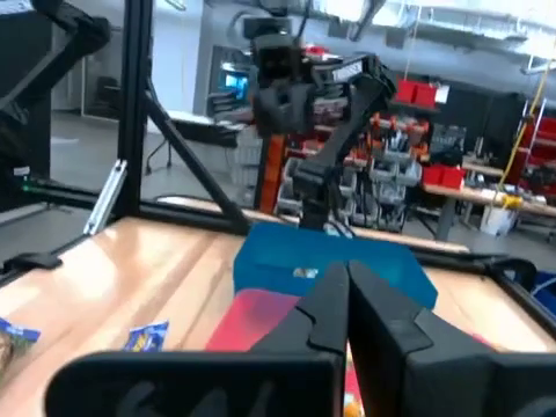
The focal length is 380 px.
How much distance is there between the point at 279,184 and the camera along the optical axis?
102.73 inches

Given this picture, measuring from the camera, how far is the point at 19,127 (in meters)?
0.695

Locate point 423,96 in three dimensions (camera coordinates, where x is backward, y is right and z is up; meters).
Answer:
(-2.143, 0.860, 0.661)

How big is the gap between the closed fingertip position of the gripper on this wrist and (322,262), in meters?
0.502

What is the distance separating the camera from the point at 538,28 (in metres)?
3.885

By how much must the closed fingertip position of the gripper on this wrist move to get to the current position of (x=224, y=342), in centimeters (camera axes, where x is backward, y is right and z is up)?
(-22.5, -6.6, -9.9)

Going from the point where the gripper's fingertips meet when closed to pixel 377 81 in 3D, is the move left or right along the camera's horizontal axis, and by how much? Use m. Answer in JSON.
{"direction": "right", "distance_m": 0.174}

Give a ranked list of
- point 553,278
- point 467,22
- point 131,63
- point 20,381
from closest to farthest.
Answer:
point 20,381, point 131,63, point 553,278, point 467,22

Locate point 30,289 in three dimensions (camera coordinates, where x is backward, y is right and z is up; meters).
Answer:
(-0.456, -0.287, -0.094)

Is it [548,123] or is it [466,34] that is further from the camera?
[466,34]

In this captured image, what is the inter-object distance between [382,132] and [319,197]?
1614 mm

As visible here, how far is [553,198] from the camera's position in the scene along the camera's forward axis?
7.799 feet

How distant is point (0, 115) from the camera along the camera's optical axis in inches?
26.20

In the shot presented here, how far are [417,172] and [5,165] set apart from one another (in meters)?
1.967

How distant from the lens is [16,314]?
1.339 feet

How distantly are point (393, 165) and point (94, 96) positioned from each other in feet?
13.364

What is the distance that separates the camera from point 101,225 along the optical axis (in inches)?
25.37

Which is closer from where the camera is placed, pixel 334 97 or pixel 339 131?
pixel 334 97

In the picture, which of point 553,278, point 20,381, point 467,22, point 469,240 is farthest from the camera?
point 467,22

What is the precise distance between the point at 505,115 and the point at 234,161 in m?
2.781

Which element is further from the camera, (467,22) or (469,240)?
(467,22)

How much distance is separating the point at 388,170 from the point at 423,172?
10.45 inches

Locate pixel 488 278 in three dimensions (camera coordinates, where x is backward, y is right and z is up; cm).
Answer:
(-68.2, 40.3, -13.5)

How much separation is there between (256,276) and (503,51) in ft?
15.829

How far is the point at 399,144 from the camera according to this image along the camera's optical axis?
2.136m

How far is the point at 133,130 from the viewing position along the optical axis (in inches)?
26.92

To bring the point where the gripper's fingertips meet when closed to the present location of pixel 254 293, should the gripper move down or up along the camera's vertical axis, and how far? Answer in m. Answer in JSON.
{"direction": "down", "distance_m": 0.067}
